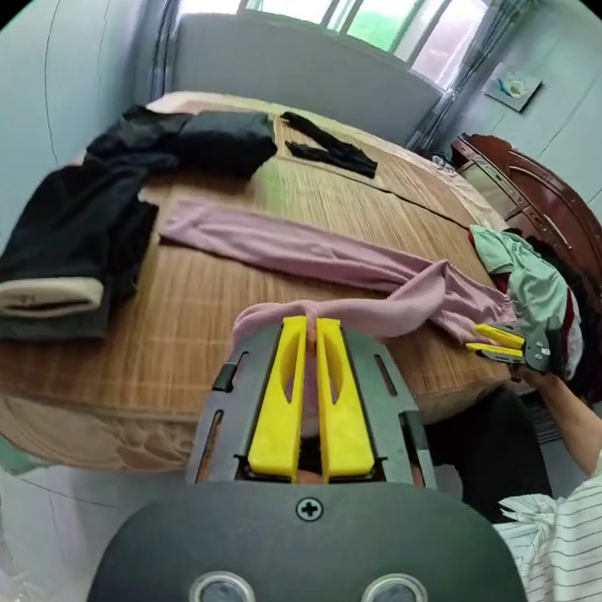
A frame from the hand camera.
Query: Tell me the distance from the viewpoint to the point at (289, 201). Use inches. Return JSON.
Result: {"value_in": 24.5}
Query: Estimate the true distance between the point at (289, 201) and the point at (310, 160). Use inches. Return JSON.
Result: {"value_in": 13.2}
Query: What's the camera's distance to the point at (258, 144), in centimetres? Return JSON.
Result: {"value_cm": 57.6}
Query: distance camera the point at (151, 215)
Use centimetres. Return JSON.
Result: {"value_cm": 37.8}
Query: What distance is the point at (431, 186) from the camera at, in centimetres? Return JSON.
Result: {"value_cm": 124.0}
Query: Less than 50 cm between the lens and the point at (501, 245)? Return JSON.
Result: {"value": false}
